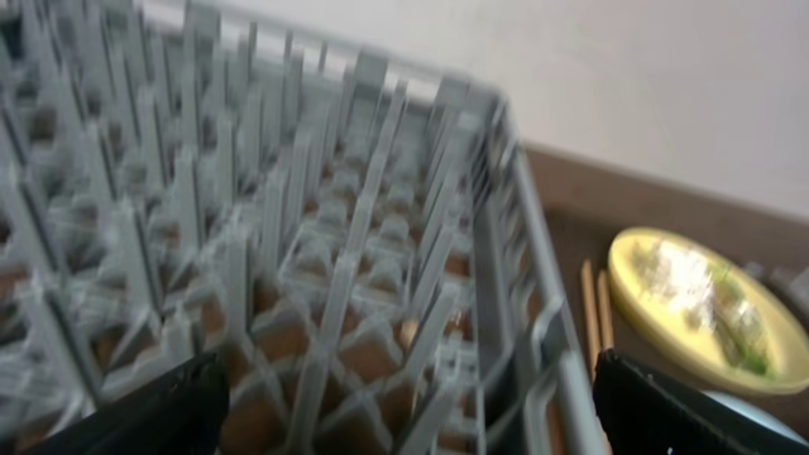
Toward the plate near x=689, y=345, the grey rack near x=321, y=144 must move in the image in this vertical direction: down.
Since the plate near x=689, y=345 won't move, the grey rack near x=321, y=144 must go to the right in the image to meet it.
